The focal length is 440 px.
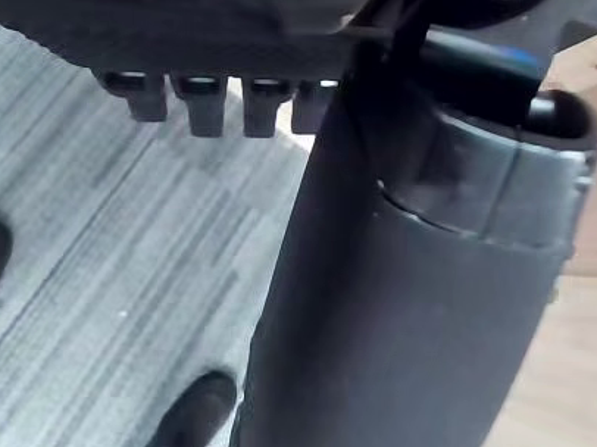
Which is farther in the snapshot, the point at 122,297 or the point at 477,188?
the point at 122,297

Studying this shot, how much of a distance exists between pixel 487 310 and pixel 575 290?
2.008 ft

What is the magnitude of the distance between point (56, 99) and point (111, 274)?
9.13 inches

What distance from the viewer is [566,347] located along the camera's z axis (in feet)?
1.794

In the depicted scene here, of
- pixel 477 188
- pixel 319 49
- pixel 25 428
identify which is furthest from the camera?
pixel 25 428

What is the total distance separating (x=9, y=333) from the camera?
0.507 m

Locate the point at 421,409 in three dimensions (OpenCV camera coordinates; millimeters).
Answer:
(14, 21, 52)

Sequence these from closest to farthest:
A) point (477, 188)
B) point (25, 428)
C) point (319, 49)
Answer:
1. point (477, 188)
2. point (319, 49)
3. point (25, 428)

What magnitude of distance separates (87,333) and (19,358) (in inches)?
3.01

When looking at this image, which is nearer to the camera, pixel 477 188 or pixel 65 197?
pixel 477 188

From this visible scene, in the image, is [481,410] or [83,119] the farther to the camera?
[83,119]

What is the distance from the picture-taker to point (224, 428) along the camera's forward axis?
60.0 cm

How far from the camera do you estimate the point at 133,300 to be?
562 millimetres

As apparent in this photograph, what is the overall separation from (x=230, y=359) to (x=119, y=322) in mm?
156

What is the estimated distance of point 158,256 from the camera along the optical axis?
1.894 ft

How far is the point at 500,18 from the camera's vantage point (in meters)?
0.051

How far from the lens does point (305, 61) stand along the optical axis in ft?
0.231

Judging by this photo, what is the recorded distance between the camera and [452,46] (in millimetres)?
49

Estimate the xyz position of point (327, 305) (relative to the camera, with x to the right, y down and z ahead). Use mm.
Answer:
(3, 9, 51)

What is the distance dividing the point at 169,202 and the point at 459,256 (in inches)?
22.61

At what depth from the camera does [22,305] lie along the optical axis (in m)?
0.513

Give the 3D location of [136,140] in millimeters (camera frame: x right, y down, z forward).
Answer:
(-217, -111, 572)

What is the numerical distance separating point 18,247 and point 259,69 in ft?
1.802
